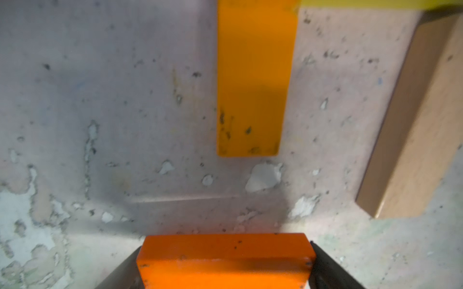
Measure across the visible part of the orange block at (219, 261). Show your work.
True size ≈ 8.7 cm
Endpoints: (136, 261), (314, 261)
Size in pixels = 314 - 136 = 178 px
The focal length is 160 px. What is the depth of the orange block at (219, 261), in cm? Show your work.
Distance = focal length · true size / size in pixels = 160 · 8.7 / 178 = 7.8 cm
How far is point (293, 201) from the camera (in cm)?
9.9
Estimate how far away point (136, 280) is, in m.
0.08
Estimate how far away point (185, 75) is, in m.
0.07
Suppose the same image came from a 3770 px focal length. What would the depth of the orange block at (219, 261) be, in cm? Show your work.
Distance = focal length · true size / size in pixels = 3770 · 8.7 / 178 = 184.3 cm
